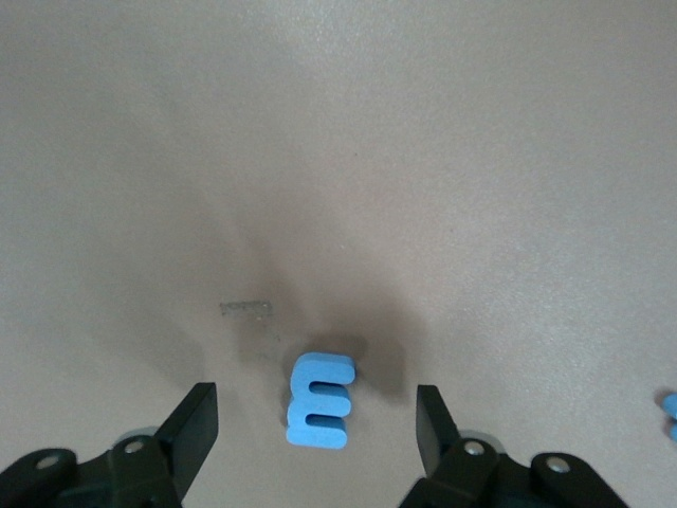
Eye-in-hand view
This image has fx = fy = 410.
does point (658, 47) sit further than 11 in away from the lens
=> No.
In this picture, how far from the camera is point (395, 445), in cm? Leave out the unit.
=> 16.3
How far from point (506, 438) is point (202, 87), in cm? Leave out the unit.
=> 17.4
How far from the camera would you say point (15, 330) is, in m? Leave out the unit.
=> 0.157
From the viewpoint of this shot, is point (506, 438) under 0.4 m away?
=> Yes.
